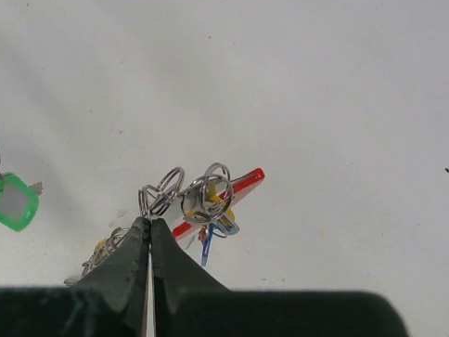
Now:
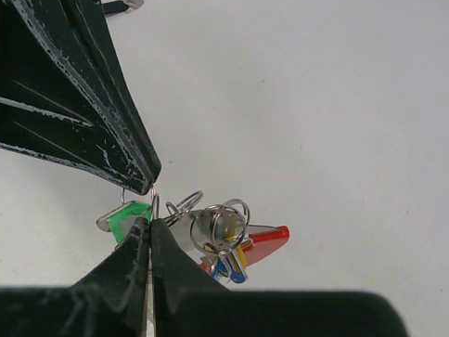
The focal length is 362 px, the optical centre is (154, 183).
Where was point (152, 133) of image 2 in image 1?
[99, 102]
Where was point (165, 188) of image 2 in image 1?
[115, 160]
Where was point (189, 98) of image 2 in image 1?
[135, 61]
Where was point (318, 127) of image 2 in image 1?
[267, 83]
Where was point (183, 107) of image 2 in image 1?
[129, 71]
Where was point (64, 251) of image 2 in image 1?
[20, 235]
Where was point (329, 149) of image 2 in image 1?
[279, 105]
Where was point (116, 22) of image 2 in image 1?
out of view
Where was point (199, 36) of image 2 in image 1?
out of view
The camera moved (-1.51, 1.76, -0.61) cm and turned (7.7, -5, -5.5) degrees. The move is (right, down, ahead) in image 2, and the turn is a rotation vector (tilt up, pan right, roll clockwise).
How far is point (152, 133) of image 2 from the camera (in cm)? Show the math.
Match in image 1: (99, 102)
Lens distortion: small
With the camera's turn undone = (99, 102) rotated by (-7.7, 5, 5.5) degrees = (137, 149)
Shift in y = 149 − 133 = 16 px
Pixels from centre = 149 − 183 = -34 px
Depth = (focal length × move down − pixels from centre × move ahead) ÷ shift = (362 × 1.76 − (-34) × (-0.61)) ÷ 16 = (637.12 − 20.74) ÷ 16 = 616.38 ÷ 16 = 38.5 cm
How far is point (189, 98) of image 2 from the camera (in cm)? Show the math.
Match in image 1: (135, 61)
Lens distortion: small
With the camera's turn undone = (135, 61) rotated by (-7.7, 5, 5.5) degrees = (176, 113)
Shift in y = 113 − 98 = 15 px
Pixels from centre = 113 − 183 = -70 px
Depth = (focal length × move down − pixels from centre × move ahead) ÷ shift = (362 × 1.76 − (-70) × (-0.61)) ÷ 15 = (637.12 − 42.7) ÷ 15 = 594.42 ÷ 15 = 39.6 cm
